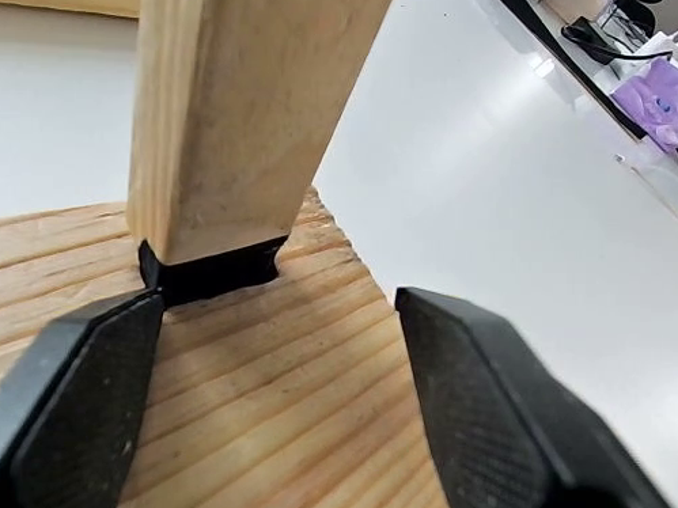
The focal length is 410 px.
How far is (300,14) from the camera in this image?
6.9 centimetres

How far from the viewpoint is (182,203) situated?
8.2 cm

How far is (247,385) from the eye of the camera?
96 mm

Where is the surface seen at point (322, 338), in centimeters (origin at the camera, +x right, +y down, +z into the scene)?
(-0.5, 2.4, 11.4)

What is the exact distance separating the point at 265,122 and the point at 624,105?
580 mm

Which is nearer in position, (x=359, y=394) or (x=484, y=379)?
(x=484, y=379)

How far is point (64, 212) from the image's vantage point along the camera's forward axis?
3.95 inches

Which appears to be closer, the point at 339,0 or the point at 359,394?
the point at 339,0

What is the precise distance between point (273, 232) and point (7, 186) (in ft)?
0.230

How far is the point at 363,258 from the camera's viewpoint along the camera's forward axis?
150 millimetres

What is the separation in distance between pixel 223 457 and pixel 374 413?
0.138ft

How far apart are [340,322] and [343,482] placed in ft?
0.138

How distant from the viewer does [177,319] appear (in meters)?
0.097

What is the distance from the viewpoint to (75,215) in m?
0.101

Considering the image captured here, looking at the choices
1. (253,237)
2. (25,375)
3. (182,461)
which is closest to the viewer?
(25,375)

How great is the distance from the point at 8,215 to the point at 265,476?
3.48 inches

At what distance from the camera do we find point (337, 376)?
0.359ft

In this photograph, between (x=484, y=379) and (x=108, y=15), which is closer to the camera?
(x=484, y=379)

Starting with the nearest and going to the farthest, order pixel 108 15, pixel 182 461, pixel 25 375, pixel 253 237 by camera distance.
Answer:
pixel 25 375
pixel 182 461
pixel 253 237
pixel 108 15

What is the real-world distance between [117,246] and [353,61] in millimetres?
73

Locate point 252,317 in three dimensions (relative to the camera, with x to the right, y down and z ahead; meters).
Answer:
(-0.023, 0.017, 0.107)

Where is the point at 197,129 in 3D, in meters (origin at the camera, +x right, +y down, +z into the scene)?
(-0.025, -0.022, 0.071)

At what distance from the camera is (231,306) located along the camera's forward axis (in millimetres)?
106
